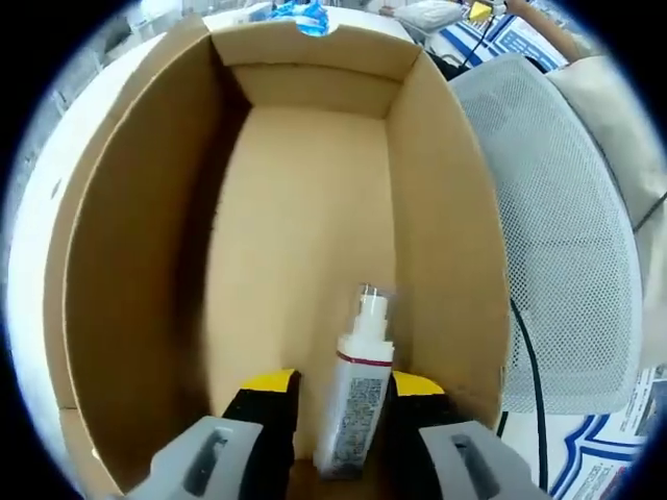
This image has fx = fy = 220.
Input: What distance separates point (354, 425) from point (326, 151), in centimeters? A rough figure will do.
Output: Roughly 18cm
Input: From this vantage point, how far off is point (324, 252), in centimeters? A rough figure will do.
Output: Roughly 13cm
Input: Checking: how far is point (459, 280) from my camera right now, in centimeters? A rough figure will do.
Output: Roughly 8cm
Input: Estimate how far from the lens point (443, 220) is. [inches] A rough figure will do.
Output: Roughly 4in
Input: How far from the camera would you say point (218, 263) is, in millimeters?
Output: Roughly 120mm
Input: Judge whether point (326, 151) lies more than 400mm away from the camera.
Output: Nope
